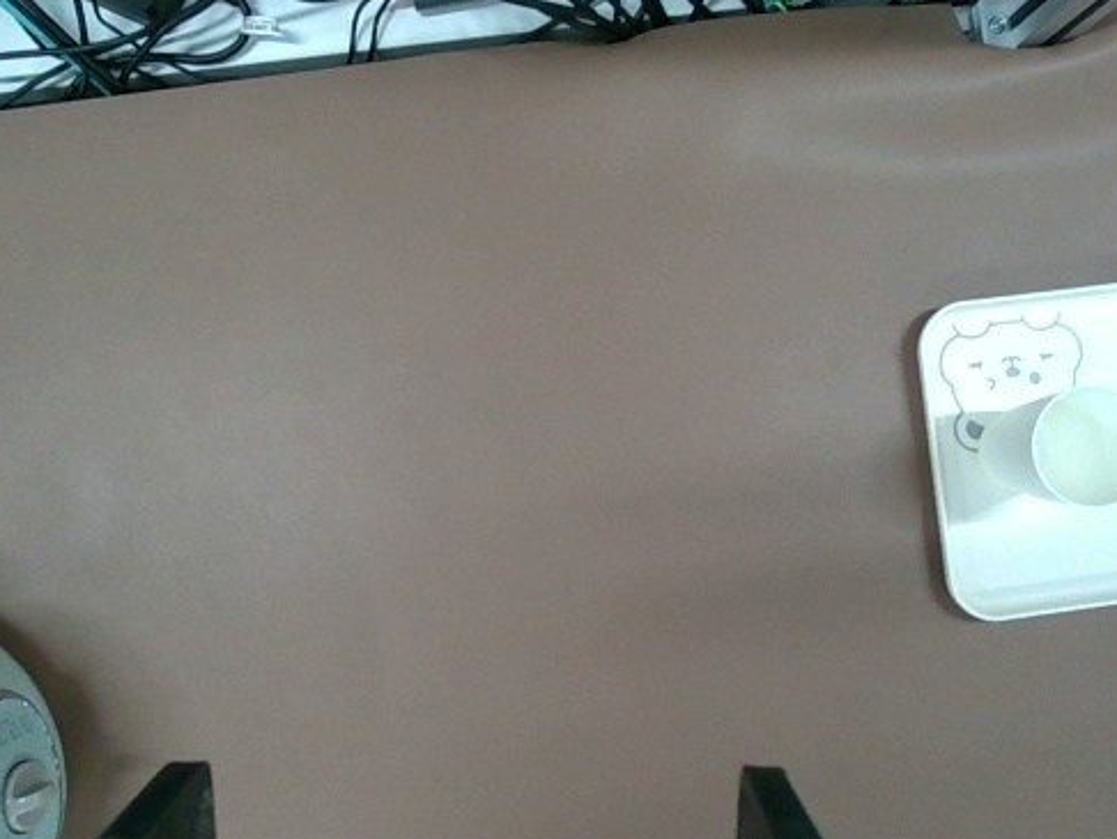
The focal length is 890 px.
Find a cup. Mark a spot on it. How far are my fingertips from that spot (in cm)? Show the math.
Where the fingertips would meet: at (475, 813), depth ≈ 16.4 cm
Cup: at (1079, 444), depth ≈ 54.9 cm
Forward = object depth - fingertip depth = 54.9 - 16.4 = 38.5 cm
Right of the fingertips ≈ 35.0 cm
Down from the fingertips ≈ -8.2 cm
Distance = √(forward² + right² + down²) = √(38.5² + 35.0² + (-8.2)²) = 52.7 cm
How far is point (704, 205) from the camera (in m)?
0.62
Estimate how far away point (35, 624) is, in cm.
60.0
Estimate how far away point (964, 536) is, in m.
0.62
